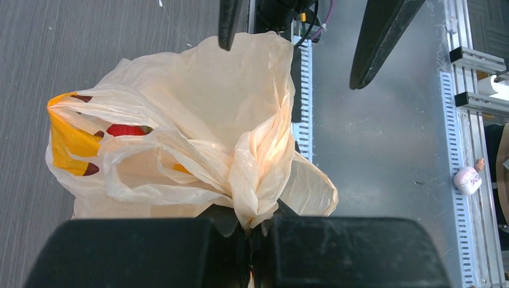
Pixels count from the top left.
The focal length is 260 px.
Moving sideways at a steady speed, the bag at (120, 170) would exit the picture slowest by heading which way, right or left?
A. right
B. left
A.
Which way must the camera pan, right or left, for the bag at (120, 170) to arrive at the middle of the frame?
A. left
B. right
A.
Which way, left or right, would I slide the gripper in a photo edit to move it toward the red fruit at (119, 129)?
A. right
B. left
B.
